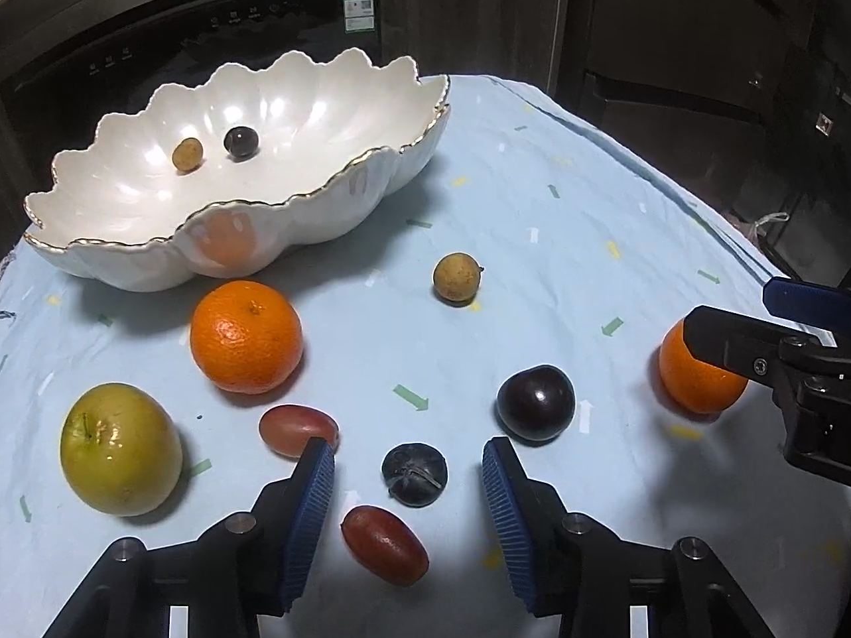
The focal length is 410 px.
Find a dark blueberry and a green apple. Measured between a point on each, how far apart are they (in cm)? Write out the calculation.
Dark blueberry: at (414, 467), depth: about 12.5 cm
Green apple: at (119, 444), depth: about 10.2 cm
Difference across the image: about 9.3 cm
Depth difference = 12.5 - 10.2 = 2.3 cm
Straight-line distance = sqrt(difference across the image^2 + depth difference^2) = sqrt(9.3^2 + 2.3^2) = 9.6 cm
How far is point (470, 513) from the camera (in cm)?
12.6
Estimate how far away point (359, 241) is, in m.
0.21
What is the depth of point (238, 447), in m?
0.14
